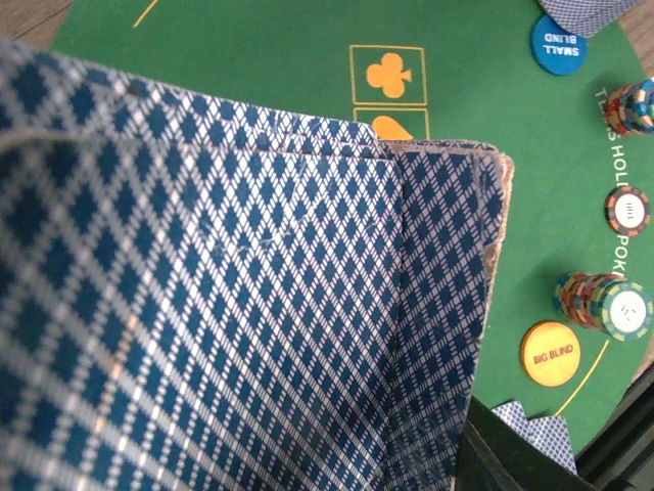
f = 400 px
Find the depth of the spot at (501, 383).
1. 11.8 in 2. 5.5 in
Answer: 1
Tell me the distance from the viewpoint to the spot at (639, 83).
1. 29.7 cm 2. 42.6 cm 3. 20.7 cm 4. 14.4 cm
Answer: 1
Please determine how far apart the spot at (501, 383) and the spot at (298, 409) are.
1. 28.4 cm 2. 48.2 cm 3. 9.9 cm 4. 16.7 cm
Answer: 1
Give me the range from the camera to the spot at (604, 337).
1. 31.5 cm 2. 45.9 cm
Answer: 1
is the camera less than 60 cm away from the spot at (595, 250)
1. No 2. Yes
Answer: 2
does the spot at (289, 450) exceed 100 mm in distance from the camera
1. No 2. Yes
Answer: 1
